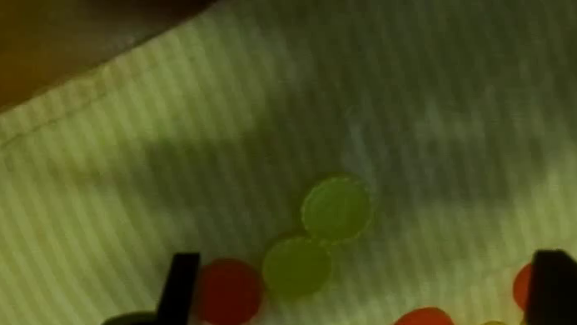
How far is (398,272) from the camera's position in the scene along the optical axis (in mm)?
272

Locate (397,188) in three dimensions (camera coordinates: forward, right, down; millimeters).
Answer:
(259, 45, 11)

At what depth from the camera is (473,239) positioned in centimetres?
26.9

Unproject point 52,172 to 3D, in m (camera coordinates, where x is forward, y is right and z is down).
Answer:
(0.244, -0.096, 0.004)

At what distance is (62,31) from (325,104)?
107mm

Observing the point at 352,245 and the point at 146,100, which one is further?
the point at 352,245

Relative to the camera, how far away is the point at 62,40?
23.6 centimetres

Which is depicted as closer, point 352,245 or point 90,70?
point 90,70

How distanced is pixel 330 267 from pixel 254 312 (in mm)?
40

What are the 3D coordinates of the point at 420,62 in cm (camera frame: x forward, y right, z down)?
(24.5, 5.1, -3.9)

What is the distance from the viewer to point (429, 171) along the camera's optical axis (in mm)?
256

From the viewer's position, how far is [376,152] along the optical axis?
9.93 inches

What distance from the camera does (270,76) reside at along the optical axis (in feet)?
0.794

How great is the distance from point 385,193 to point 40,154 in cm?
14.3

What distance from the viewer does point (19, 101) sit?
0.240 metres

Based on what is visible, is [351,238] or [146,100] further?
[351,238]

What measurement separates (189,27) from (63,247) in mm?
106

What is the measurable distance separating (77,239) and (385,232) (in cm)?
13.1

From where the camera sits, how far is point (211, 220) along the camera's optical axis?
10.05 inches

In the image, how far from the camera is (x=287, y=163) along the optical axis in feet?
0.823
